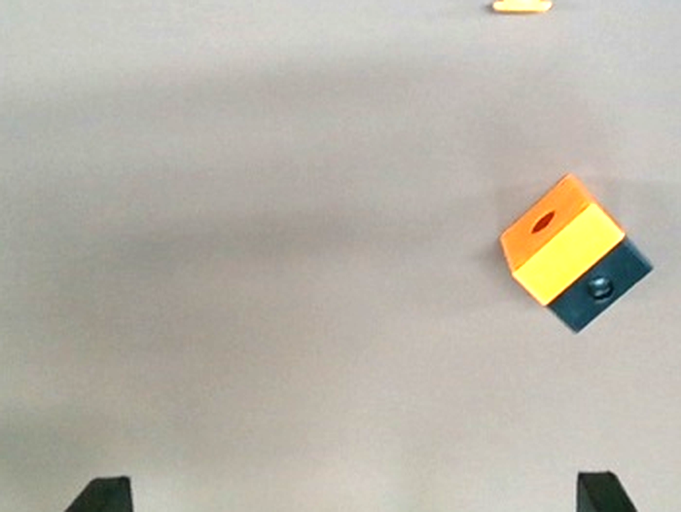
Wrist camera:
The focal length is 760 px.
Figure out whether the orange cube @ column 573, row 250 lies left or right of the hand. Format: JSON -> {"estimate": "right"}
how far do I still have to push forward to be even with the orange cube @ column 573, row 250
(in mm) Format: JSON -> {"estimate_mm": 336}
